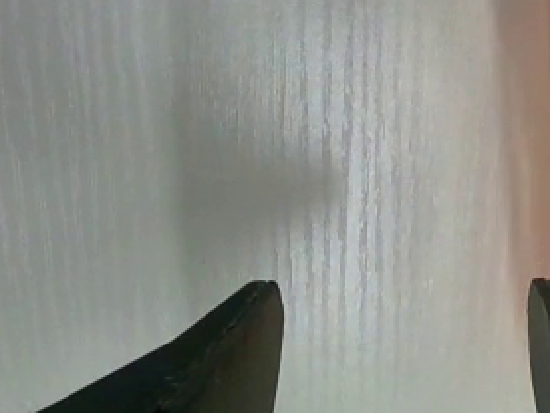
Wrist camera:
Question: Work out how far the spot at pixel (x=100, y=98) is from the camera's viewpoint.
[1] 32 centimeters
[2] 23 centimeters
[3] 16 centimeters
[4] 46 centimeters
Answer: [3] 16 centimeters

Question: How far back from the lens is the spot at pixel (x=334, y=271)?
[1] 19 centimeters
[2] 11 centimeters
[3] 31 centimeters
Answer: [1] 19 centimeters

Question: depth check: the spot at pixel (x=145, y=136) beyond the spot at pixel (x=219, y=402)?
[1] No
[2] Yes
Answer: [2] Yes

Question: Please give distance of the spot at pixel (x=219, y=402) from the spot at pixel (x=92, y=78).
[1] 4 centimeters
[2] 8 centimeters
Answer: [2] 8 centimeters

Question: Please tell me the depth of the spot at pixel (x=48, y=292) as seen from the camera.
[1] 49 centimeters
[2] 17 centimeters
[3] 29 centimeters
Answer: [2] 17 centimeters

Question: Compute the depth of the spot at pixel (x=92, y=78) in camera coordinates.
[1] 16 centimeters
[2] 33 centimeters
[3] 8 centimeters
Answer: [1] 16 centimeters

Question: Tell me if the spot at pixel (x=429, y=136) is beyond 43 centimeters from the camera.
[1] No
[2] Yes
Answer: [1] No

